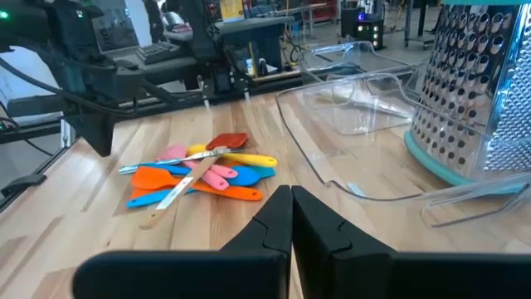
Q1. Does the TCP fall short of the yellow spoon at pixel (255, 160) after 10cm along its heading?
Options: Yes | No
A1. Yes

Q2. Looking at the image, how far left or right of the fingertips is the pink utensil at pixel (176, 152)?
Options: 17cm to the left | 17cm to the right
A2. 17cm to the left

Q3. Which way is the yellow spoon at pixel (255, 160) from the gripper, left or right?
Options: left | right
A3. left

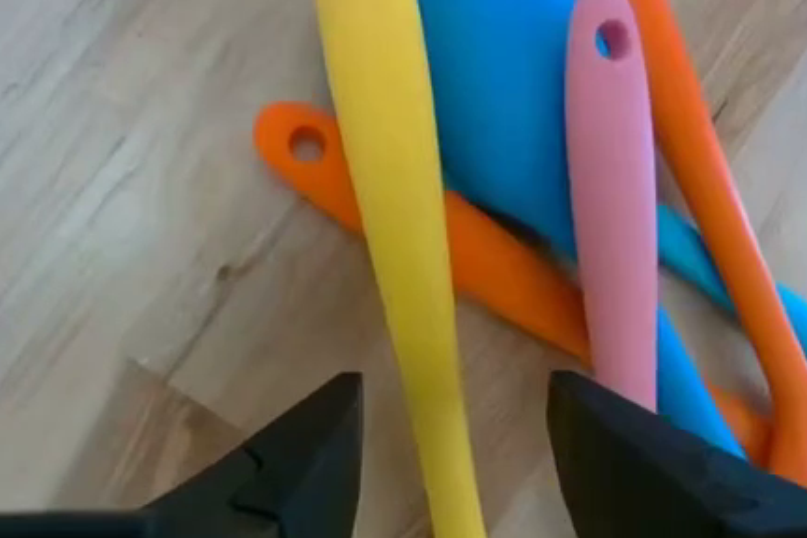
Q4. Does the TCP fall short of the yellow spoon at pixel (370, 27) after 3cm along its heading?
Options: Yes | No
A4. No

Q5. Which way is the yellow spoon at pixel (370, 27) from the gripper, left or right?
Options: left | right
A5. left

